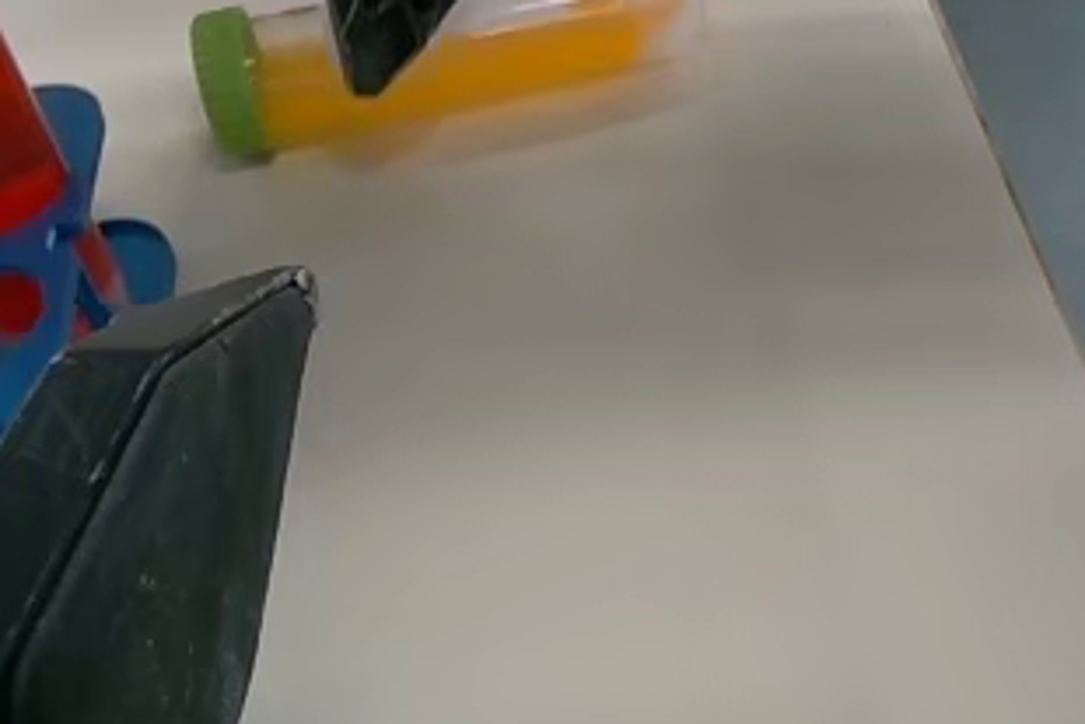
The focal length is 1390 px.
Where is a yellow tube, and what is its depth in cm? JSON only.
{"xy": [509, 54], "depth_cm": 32.9}
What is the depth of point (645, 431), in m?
0.261
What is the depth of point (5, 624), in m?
0.060
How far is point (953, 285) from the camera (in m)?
0.282
